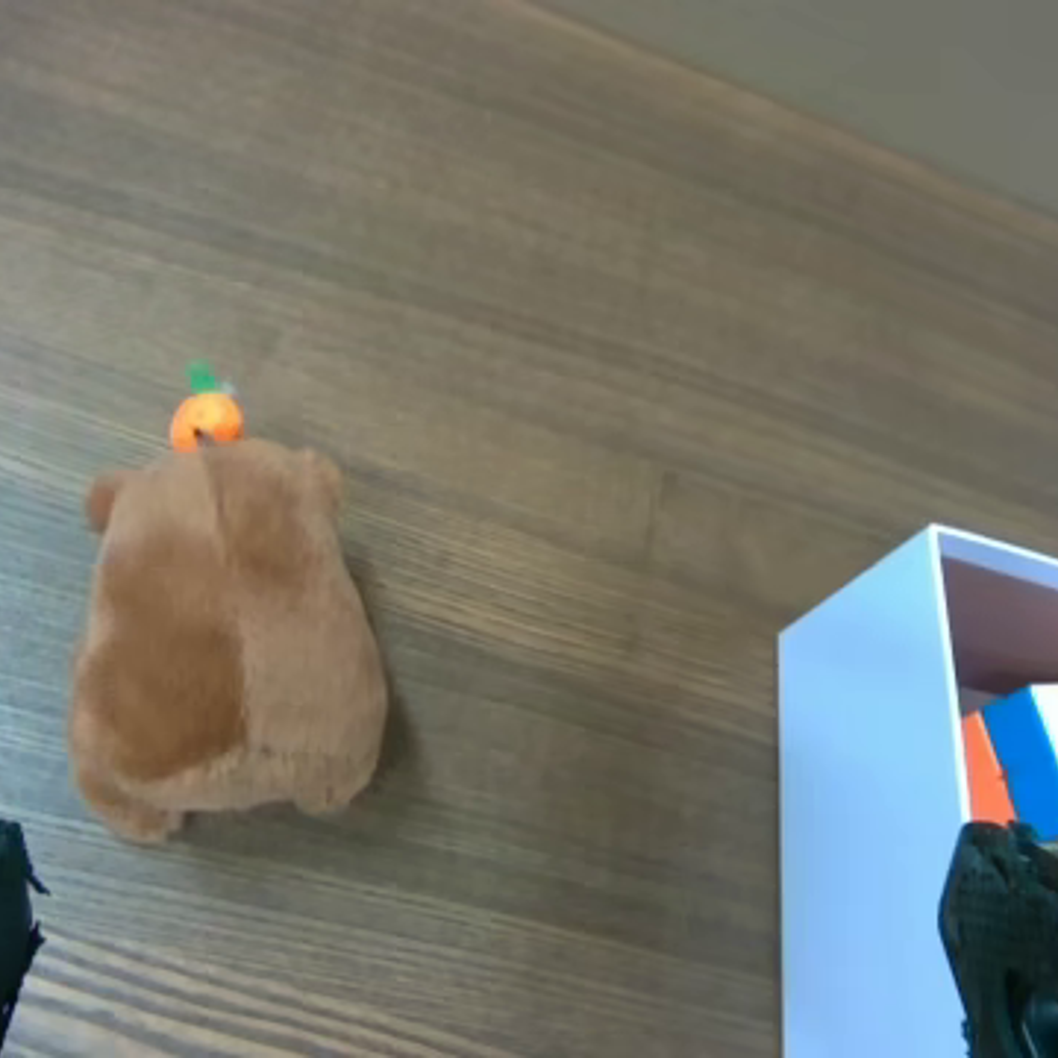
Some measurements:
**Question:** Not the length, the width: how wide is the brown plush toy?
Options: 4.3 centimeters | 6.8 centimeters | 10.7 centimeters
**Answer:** 6.8 centimeters

